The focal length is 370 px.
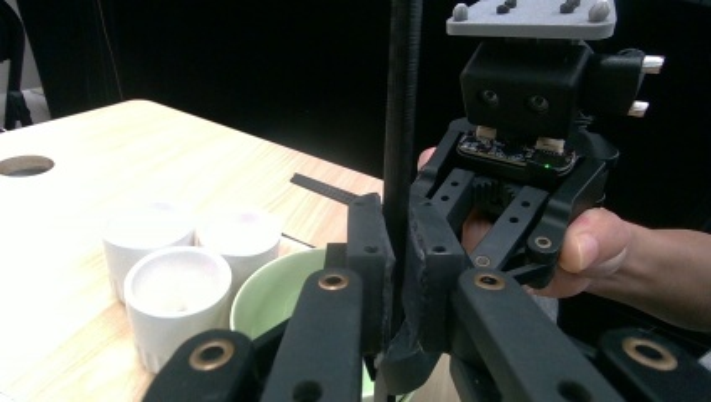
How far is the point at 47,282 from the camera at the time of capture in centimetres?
28.8

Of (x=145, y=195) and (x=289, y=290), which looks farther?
(x=145, y=195)

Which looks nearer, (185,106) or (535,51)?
(535,51)

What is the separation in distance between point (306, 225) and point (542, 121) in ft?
1.044

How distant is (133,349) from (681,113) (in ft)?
4.038

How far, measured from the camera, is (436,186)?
16.6 centimetres

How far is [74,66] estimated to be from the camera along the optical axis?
1.237 metres

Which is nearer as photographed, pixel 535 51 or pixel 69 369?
pixel 535 51

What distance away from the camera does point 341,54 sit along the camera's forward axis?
3.584ft

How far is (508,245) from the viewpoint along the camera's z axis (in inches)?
5.09

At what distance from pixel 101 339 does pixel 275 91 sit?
106.7 cm

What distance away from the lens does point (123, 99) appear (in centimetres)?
140.1

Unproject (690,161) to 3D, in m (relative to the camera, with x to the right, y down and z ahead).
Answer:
(0.882, -0.104, 0.954)

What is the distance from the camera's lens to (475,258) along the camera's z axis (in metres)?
0.127

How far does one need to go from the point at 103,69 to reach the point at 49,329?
4.478ft

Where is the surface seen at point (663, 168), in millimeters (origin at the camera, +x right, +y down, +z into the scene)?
(836, -89, 981)

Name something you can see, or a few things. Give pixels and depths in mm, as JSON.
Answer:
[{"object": "stick", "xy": [399, 126], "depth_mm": 88}]

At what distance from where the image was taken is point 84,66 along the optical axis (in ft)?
4.104
